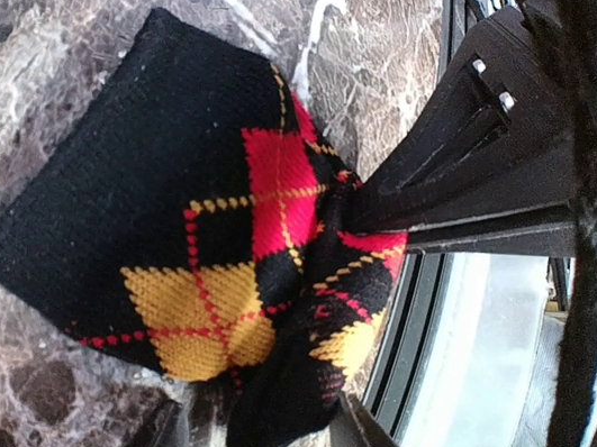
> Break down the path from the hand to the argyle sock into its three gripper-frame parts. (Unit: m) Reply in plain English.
Move 0.020 m to the left, 0.044 m up and 0.017 m forward.
